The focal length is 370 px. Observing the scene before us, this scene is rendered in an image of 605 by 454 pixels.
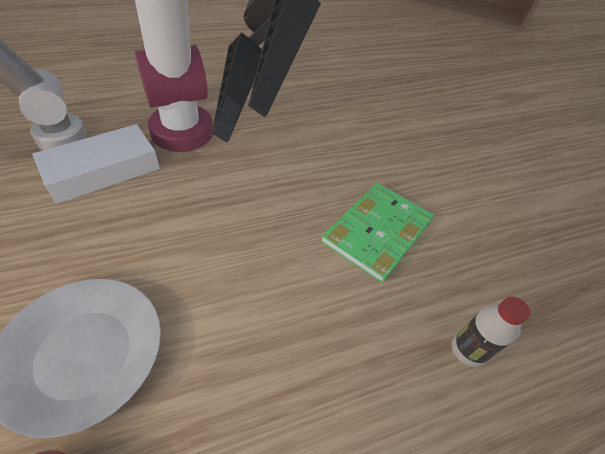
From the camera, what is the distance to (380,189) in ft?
2.276

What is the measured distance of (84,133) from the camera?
2.336 feet

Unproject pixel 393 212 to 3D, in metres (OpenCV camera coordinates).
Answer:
(0.162, -0.025, 0.658)

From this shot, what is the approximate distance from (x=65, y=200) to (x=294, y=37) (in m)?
0.509

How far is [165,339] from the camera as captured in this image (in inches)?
19.23

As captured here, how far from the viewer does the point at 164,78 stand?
62.3cm

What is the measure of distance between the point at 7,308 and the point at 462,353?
0.617 m

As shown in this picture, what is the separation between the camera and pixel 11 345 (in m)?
0.448

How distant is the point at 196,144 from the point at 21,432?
1.702 feet

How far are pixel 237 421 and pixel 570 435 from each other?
0.409 m

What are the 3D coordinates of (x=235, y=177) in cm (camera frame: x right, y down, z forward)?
(-12.8, -9.5, 69.8)

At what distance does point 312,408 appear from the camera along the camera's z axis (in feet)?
1.484

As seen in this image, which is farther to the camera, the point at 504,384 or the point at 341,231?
the point at 341,231

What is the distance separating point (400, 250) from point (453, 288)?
0.099m

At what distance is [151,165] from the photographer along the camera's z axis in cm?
67.6

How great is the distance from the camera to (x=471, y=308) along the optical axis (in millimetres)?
565

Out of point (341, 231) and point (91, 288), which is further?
point (341, 231)

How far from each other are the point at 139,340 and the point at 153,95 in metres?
0.409

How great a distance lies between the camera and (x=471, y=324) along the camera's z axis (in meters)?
0.477

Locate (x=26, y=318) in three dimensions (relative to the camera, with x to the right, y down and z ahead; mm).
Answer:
(-355, 118, 468)
